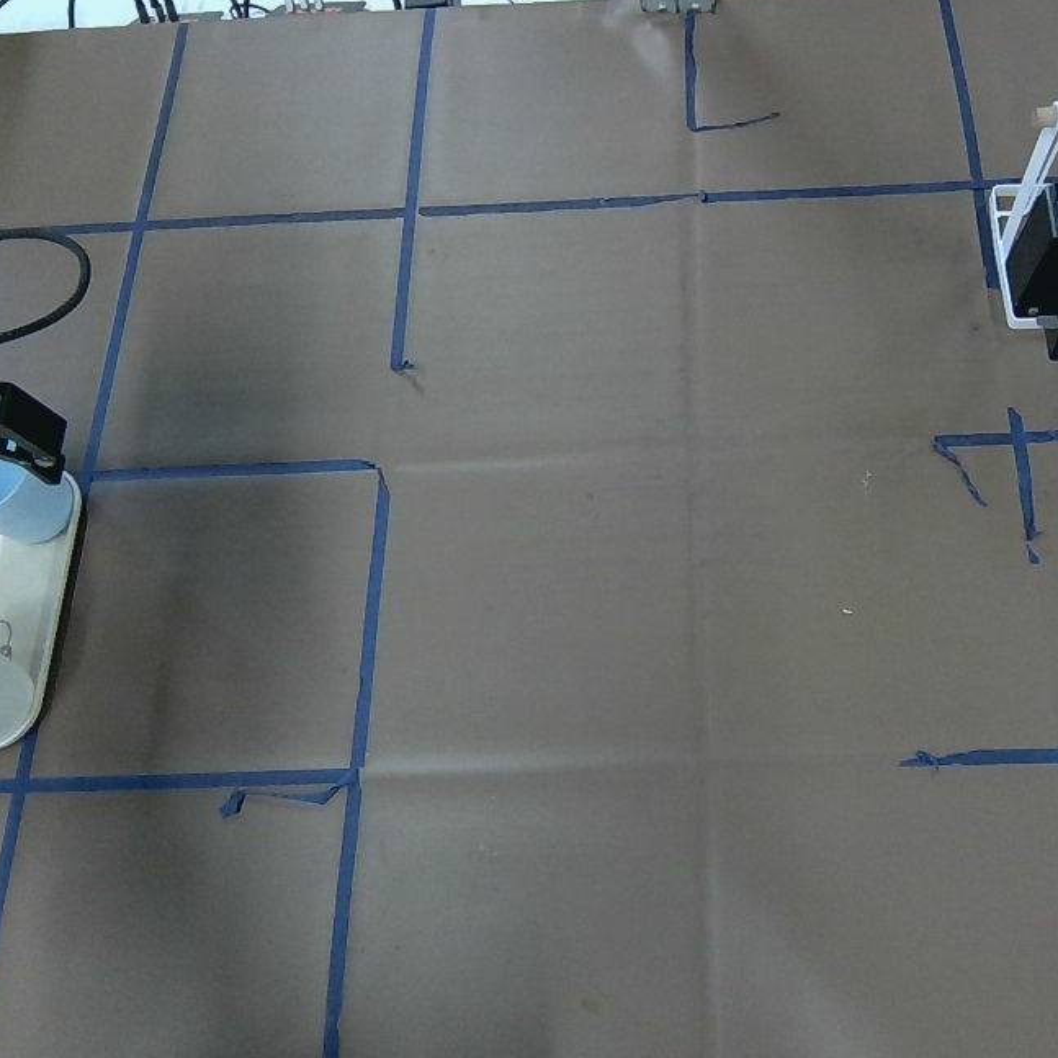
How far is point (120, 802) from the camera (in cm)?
79.8
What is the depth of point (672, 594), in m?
0.838
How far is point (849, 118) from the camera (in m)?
1.009
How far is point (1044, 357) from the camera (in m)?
0.902
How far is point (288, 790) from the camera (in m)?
0.796
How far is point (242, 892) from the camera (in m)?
0.769
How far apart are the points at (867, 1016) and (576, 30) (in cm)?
86.3
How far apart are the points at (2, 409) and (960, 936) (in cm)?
67.1
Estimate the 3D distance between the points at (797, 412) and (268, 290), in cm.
46.2
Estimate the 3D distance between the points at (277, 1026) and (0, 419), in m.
0.416
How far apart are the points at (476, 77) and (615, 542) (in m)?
0.474
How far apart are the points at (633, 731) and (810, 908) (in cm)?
16.4
